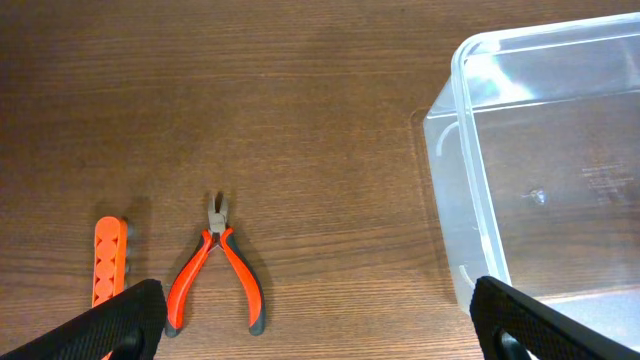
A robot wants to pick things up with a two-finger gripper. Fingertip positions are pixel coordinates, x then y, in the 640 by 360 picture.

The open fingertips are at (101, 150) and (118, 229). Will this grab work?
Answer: No

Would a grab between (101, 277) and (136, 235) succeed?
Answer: No

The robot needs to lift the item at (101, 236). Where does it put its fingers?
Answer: [[109, 213], [130, 297]]

